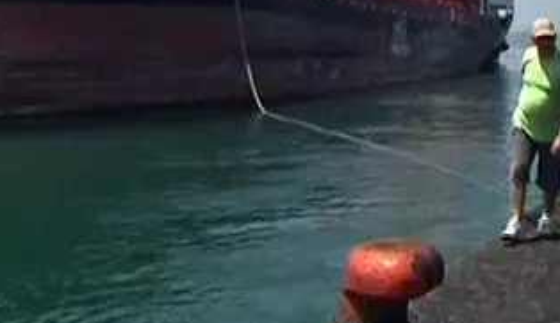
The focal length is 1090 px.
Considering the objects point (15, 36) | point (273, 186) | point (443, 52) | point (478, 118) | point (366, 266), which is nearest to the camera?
point (366, 266)

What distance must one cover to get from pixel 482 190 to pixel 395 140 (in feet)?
20.6

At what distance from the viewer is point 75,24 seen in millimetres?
21726

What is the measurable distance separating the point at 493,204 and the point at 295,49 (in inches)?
592

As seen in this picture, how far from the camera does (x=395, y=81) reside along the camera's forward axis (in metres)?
35.4

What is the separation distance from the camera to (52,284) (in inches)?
371

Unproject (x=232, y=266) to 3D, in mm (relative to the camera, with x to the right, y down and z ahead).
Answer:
(-414, 941, 9872)

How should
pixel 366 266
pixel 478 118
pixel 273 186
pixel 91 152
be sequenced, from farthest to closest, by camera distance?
1. pixel 478 118
2. pixel 91 152
3. pixel 273 186
4. pixel 366 266

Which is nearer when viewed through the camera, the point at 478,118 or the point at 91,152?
the point at 91,152

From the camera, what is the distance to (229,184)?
14.9 m

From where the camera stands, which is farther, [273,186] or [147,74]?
[147,74]

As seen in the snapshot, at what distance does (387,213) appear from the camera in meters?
12.3

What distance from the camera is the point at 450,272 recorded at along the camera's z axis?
6.07 metres

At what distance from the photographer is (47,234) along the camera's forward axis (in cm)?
1161

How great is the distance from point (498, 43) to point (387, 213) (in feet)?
126

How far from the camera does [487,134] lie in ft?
71.5

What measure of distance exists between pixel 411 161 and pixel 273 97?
10253mm

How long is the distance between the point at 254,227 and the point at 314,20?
17.0m

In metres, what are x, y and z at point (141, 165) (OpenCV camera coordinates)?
(-2.03, 0.05, 16.55)

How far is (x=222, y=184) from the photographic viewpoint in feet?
48.9

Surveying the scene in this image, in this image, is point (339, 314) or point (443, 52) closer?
point (339, 314)

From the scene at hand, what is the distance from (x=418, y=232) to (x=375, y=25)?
2175cm

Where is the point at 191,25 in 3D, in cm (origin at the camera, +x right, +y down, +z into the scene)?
(-187, -291, 2366)
